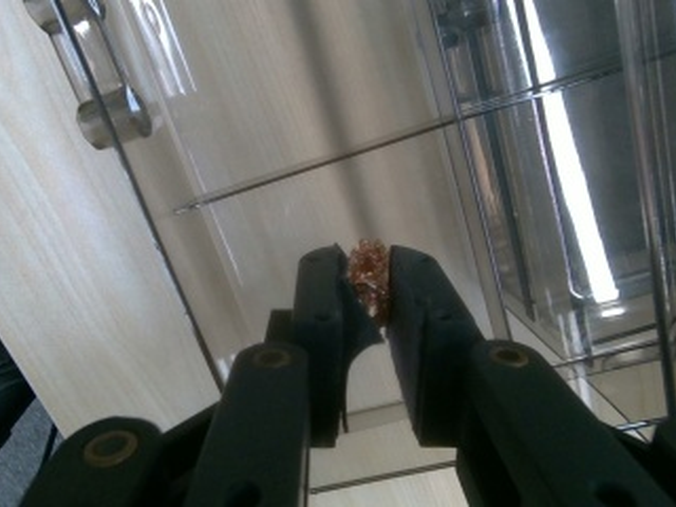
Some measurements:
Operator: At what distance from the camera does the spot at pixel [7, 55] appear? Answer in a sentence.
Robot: The camera's distance to the spot at pixel [7, 55] comes out to 0.164 metres.
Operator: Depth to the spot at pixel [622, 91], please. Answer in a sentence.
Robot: The estimated depth of the spot at pixel [622, 91] from the camera is 0.176 metres.
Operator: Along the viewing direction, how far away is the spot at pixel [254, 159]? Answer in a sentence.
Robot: The spot at pixel [254, 159] lies at roughly 0.179 metres from the camera.
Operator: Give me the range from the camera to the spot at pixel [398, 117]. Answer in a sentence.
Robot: In camera coordinates, the spot at pixel [398, 117] has a depth of 0.177 metres.
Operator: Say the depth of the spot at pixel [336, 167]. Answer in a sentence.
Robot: The spot at pixel [336, 167] has a depth from the camera of 0.181 metres.
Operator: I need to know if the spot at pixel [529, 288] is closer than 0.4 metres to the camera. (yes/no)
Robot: yes
